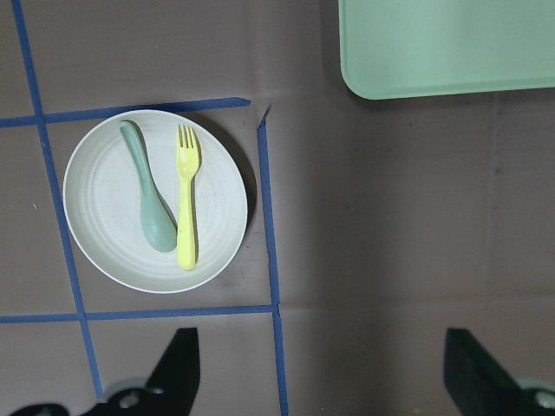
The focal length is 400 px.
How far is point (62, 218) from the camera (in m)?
0.468
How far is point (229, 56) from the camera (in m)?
0.411
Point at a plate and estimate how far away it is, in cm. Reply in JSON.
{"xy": [101, 179], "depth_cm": 44.6}
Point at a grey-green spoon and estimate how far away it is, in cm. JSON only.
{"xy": [159, 227], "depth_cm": 44.8}
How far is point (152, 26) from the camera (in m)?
0.408
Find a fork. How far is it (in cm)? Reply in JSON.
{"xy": [187, 142], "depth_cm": 42.4}
